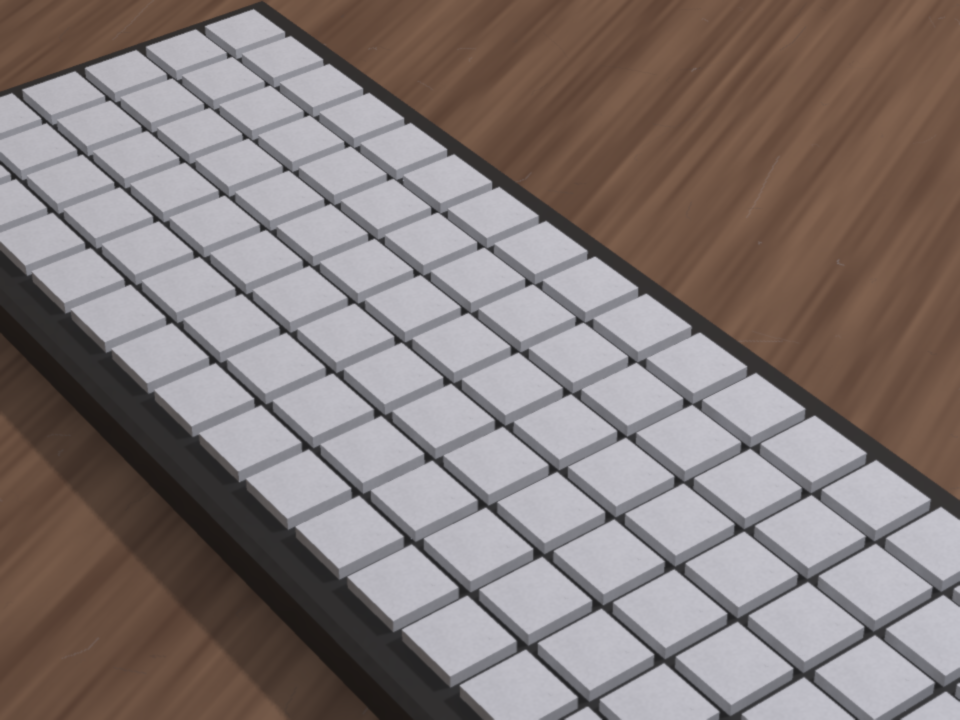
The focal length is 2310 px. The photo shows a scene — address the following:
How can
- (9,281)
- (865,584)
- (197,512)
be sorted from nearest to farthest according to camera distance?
1. (865,584)
2. (197,512)
3. (9,281)

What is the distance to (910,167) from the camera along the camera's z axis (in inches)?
24.25

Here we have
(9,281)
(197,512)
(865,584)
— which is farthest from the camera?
(9,281)

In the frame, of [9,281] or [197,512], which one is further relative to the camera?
[9,281]

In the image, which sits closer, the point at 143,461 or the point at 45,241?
the point at 143,461

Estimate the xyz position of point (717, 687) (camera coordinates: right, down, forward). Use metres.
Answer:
(0.045, 0.062, 0.440)

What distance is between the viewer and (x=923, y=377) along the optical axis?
544 millimetres

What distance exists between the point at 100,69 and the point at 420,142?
9.5cm

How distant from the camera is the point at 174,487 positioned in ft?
1.633

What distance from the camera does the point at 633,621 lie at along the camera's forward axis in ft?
1.492

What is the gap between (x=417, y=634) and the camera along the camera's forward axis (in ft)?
1.481

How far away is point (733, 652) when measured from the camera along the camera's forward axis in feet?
1.468

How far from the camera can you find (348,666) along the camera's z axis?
456 millimetres

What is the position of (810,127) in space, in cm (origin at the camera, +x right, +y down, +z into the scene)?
(9.1, -6.4, 63.2)

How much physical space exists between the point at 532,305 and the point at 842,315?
0.264 feet

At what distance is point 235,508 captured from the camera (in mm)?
485

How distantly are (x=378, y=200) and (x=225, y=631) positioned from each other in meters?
0.139

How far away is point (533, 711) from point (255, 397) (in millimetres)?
116

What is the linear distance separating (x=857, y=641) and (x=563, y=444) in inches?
3.16

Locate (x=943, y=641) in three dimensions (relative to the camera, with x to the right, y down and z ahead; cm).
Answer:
(9.0, 5.5, 45.0)

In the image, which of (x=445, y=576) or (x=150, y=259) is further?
(x=150, y=259)

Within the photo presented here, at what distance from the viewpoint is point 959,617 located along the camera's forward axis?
455 millimetres

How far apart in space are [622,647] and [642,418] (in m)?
0.071
